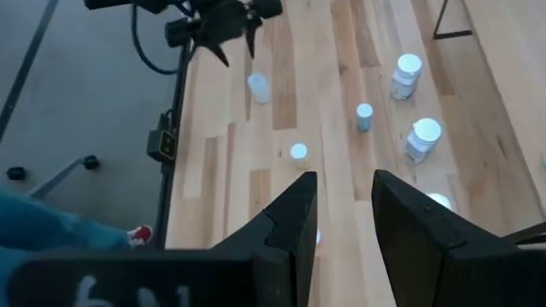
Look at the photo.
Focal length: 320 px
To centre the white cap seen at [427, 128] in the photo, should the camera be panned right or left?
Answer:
Right.
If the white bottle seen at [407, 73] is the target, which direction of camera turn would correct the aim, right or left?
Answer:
Right.
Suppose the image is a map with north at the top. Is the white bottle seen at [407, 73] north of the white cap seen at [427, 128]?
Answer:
Yes.
